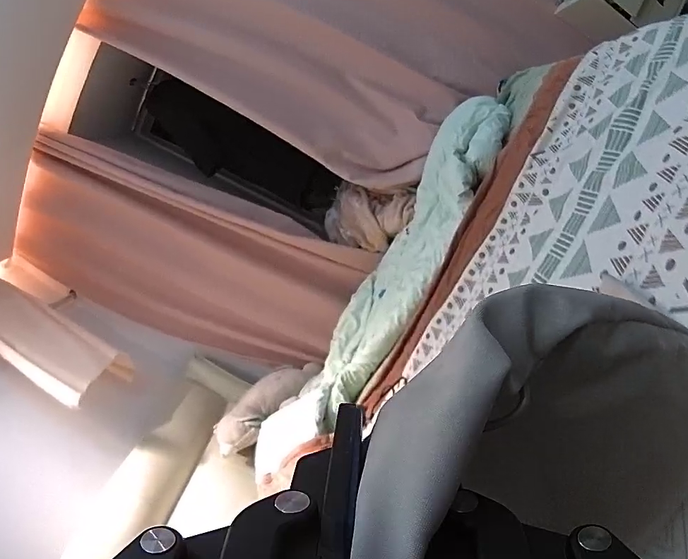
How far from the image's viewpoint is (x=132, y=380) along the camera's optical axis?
1.929 metres

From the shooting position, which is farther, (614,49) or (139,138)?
(139,138)

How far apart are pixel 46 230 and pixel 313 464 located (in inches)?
96.47

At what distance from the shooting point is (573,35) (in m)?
1.357

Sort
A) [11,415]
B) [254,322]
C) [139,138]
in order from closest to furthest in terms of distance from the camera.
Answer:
[11,415] → [254,322] → [139,138]

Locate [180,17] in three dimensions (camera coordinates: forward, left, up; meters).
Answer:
(1.513, 0.707, 1.120)

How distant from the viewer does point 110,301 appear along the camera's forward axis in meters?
2.043

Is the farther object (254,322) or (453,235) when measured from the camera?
(254,322)

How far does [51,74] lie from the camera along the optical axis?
60.58 inches

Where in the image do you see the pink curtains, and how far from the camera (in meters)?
[307, 18], 1.496 meters

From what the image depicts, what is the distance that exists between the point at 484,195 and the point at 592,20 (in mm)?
898

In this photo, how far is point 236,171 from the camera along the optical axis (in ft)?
6.942

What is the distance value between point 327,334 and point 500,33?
1497 mm

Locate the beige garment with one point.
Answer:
(590,399)

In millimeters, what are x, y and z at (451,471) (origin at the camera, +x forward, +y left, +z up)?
(76, -20, -37)

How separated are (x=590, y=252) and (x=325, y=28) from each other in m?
1.419

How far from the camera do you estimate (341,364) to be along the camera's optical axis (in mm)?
1541

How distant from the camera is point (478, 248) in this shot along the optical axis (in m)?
0.989

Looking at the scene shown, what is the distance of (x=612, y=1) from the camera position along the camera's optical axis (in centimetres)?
100.6
